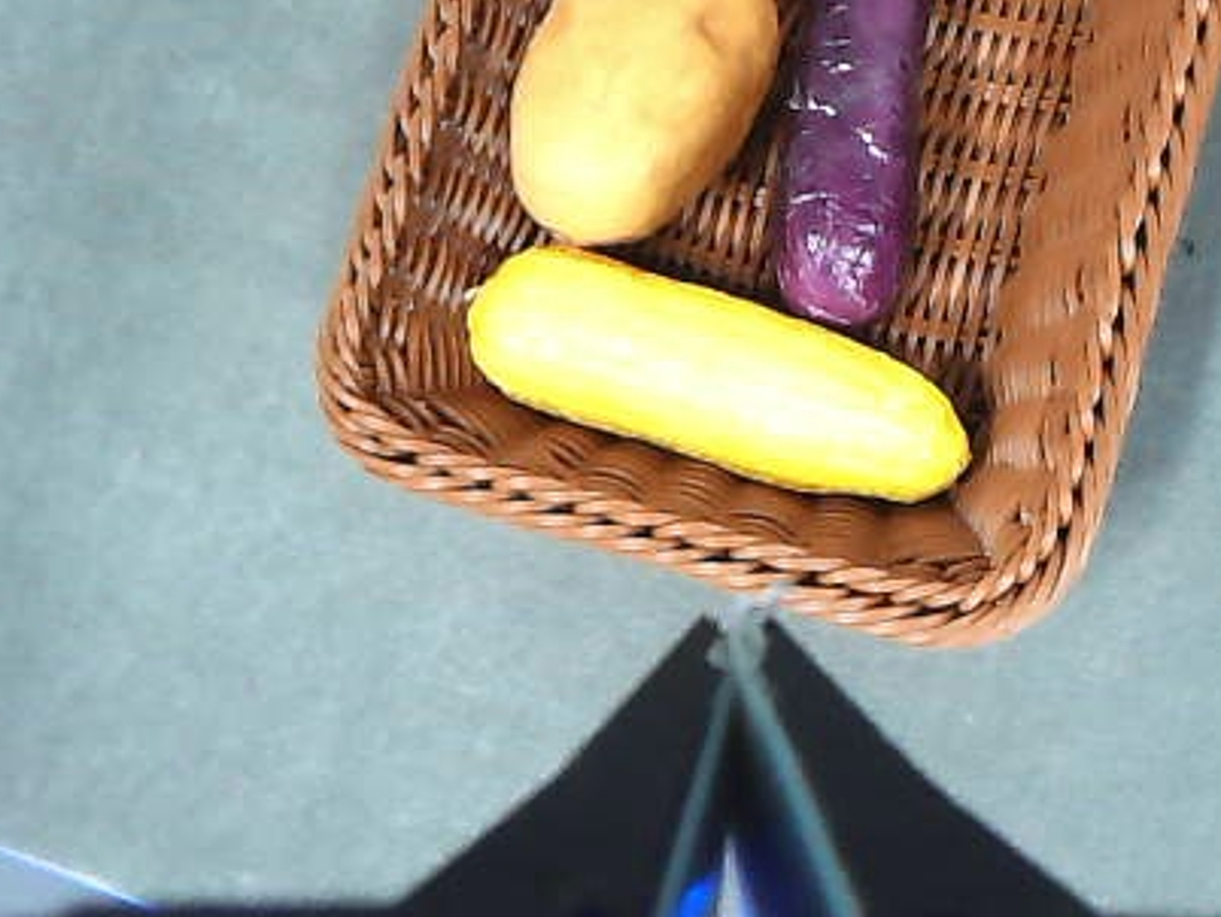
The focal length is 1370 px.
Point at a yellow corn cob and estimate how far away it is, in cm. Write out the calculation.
Position in the image: (715, 374)
Edges: (472, 301), (970, 459)
Size in pixels = √((970 − 472)² + (459 − 301)²) = 522 px
Physical size ≈ 13.1 cm
Distance from the camera = focal length × physical size / size in pixels = 1370 × 13.1 / 522 = 34.4 cm
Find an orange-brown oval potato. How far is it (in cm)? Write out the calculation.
Position in the image: (645, 68)
Edges: (541, 24), (748, 127)
Size in pixels = √((748 − 541)² + (127 − 24)²) = 231 px
Physical size ≈ 5.7 cm
Distance from the camera = focal length × physical size / size in pixels = 1370 × 5.7 / 231 = 33.8 cm
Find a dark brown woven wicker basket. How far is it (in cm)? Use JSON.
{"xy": [1140, 113], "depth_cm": 32.3}
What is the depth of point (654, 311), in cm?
33.8
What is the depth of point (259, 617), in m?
0.396
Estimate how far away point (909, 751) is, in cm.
36.2
